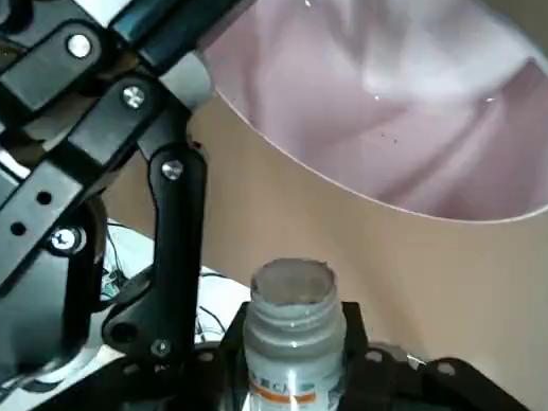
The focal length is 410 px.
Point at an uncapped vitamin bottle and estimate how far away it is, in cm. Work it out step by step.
Pixel: (295, 379)
Edge pixels: (245, 347), (343, 347)
Size in pixels = 343 - 245 = 98 px
True size ≈ 2.8 cm
Depth = focal length * true size / size in pixels = 410 * 2.8 / 98 = 11.7 cm
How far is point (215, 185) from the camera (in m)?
0.623
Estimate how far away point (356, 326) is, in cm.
12.7
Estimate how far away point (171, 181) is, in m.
0.119
